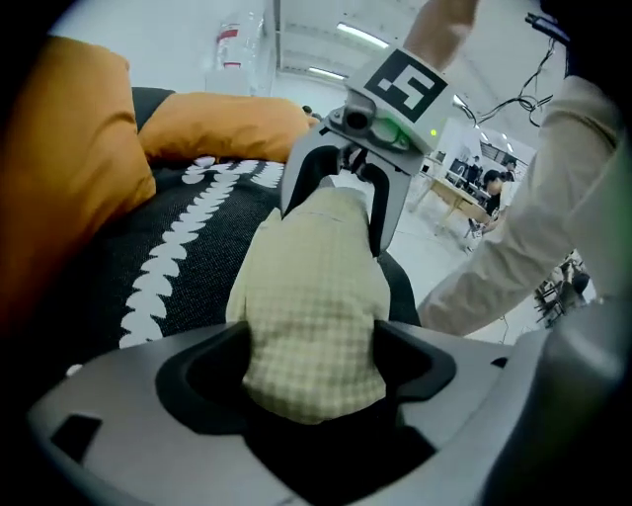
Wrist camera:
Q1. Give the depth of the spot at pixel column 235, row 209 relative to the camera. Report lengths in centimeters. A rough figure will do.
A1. 17 centimeters

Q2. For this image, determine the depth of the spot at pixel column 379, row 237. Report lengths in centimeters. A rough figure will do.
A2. 12 centimeters

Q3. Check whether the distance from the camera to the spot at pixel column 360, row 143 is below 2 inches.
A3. no

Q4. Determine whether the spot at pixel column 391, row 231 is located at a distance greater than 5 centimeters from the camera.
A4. yes

